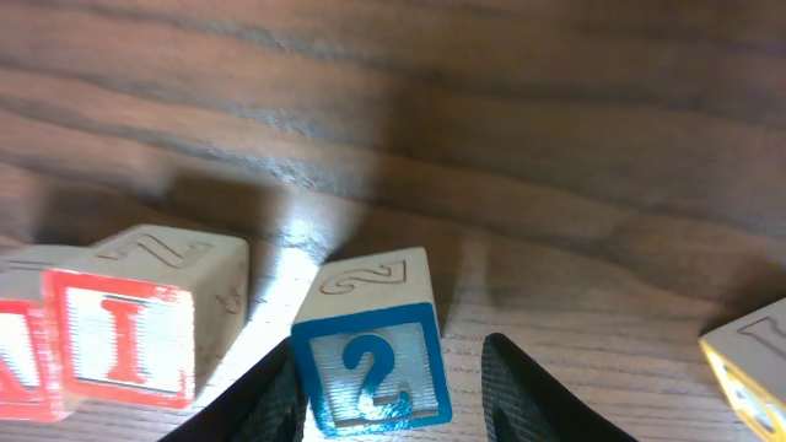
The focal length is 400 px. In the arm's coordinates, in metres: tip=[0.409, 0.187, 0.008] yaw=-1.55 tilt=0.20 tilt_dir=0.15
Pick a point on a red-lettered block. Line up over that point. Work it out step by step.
Red-lettered block: at (145, 296)
Where the gripper would land: (388, 365)
Error right in the picture ≈ -0.049 m
Error up in the picture ≈ 0.022 m
Picture right, in the arm's axes = (cos(yaw), sin(yaw)) = (cos(-1.55), sin(-1.55)) = (0.021, -1.000)
Picture up, in the arm's axes = (-sin(yaw), cos(yaw)) = (1.000, 0.021)
Move = error right * picture right + error up * picture up = -0.049 * (0.021, -1.000) + 0.022 * (1.000, 0.021) = (0.021, 0.049) m
New position = tip + move = (0.409, 0.187) + (0.021, 0.049) = (0.430, 0.236) m
Distance to move = sqrt(0.021^2 + 0.049^2) = 0.053 m
Lined up already (within 0.02 m)? 0.053 >= 0.02, so no
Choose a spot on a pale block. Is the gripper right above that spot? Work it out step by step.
Pale block: at (364, 327)
Where the gripper would land: (388, 365)
Error right in the picture ≈ -0.004 m
Error up in the picture ≈ 0.017 m
Picture right, in the arm's axes = (cos(yaw), sin(yaw)) = (cos(-1.55), sin(-1.55)) = (0.021, -1.000)
Picture up, in the arm's axes = (-sin(yaw), cos(yaw)) = (1.000, 0.021)
Move = error right * picture right + error up * picture up = -0.004 * (0.021, -1.000) + 0.017 * (1.000, 0.021) = (0.017, 0.004) m
New position = tip + move = (0.409, 0.187) + (0.017, 0.004) = (0.426, 0.191) m
Distance to move = sqrt(0.017^2 + 0.004^2) = 0.017 m
Lined up (within 0.02 m)? 0.017 < 0.02, so yes
